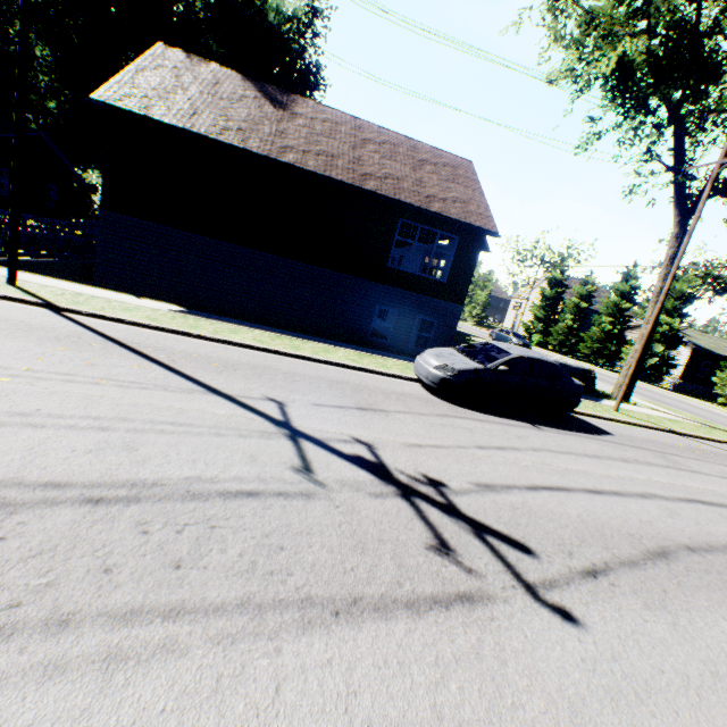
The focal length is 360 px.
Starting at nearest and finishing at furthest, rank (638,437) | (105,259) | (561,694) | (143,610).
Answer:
(143,610)
(561,694)
(638,437)
(105,259)

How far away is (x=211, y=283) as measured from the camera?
48.5 ft

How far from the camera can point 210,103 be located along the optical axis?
1470 centimetres

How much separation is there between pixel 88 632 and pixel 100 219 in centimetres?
1562

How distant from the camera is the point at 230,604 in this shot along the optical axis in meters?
2.43

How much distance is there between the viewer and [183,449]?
4074mm

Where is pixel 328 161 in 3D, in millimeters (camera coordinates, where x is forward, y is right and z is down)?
(15086, -1438, -8368)

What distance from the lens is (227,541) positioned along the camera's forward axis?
9.69ft

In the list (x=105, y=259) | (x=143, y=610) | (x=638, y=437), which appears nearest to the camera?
(x=143, y=610)

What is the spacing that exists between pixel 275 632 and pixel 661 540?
210 inches

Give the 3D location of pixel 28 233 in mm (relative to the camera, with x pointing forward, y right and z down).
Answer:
(13570, -12489, -4856)

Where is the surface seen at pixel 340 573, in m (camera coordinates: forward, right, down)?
(2.95, -0.19, 1.70)

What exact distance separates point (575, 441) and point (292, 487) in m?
7.50

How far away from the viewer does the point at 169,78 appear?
1481cm

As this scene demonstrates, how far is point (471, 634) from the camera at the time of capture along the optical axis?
107 inches

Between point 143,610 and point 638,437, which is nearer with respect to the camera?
point 143,610

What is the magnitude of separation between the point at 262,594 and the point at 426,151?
21.4 metres

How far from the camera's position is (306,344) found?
36.4ft

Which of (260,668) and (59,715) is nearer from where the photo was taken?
(59,715)

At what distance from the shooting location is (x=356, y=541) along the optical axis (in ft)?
11.1

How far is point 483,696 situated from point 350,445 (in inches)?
128

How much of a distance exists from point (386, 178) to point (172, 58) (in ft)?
35.5

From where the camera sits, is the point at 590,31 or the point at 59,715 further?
the point at 590,31
